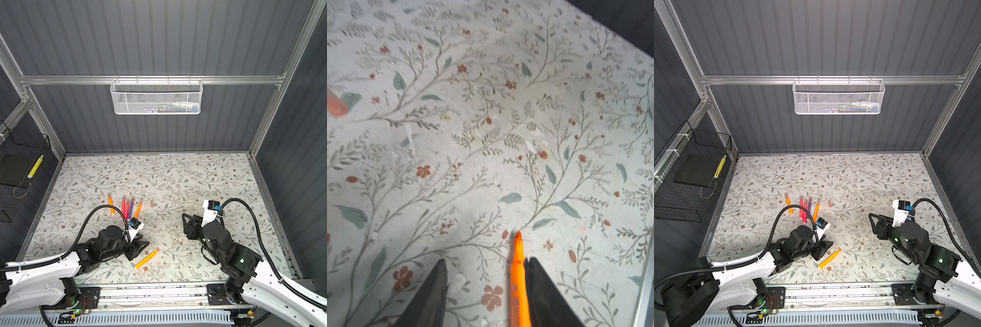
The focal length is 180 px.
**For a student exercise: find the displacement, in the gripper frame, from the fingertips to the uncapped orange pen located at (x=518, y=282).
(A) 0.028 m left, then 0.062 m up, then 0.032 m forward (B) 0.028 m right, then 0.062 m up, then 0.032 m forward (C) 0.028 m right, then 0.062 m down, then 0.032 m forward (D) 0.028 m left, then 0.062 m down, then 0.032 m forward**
C

